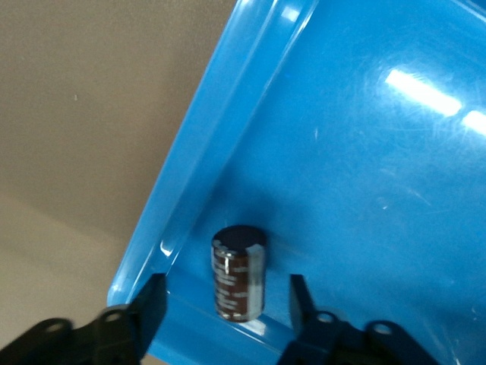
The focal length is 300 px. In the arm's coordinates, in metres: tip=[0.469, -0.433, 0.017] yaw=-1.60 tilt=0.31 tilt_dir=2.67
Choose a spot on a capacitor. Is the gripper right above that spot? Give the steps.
Capacitor: pixel (238, 274)
Spot straight below the gripper: (226, 297)
Gap right in the picture: about 0.009 m
Gap up in the picture: about 0.025 m
Picture right, in the arm's axes = (cos(yaw), sin(yaw)) = (cos(-1.60), sin(-1.60)) = (-0.029, -1.000)
Picture up, in the arm's axes = (-sin(yaw), cos(yaw)) = (1.000, -0.029)
Move = gap right * picture right + gap up * picture up = 0.009 * (-0.029, -1.000) + 0.025 * (1.000, -0.029) = (0.025, -0.010) m
Goal = tip + move = (0.469, -0.433) + (0.025, -0.010) = (0.494, -0.443) m
Length of the move = sqrt(0.025^2 + (-0.010)^2) = 0.027 m
Lined up (within 0.02 m)? 0.027 >= 0.02, so no
